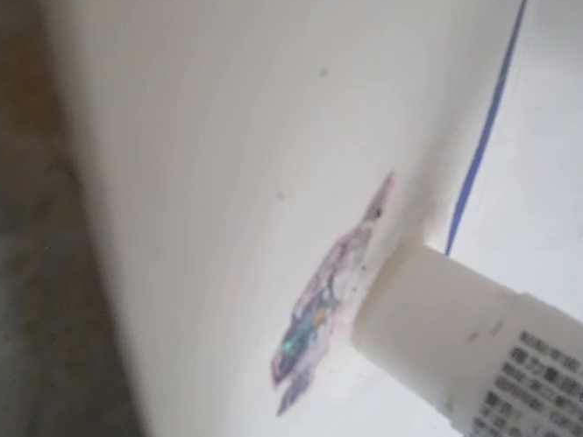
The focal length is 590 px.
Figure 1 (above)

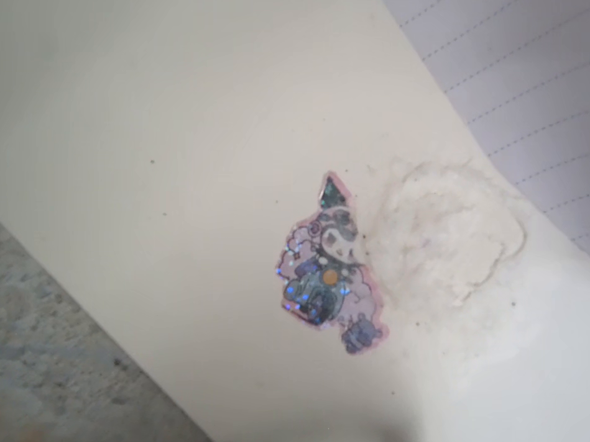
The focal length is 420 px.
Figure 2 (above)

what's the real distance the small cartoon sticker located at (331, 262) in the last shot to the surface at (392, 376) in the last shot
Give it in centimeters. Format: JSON {"answer_cm": 3.2}
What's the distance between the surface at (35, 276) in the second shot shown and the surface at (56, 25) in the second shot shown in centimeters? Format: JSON {"answer_cm": 5.3}
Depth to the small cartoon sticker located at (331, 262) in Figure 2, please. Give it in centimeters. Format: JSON {"answer_cm": 10.5}
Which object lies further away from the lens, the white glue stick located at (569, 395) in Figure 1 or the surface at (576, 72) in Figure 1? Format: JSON {"answer": "surface at (576, 72) in Figure 1"}
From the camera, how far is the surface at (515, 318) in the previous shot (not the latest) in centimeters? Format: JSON {"answer_cm": 10.4}
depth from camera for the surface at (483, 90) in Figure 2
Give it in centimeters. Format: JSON {"answer_cm": 10.4}
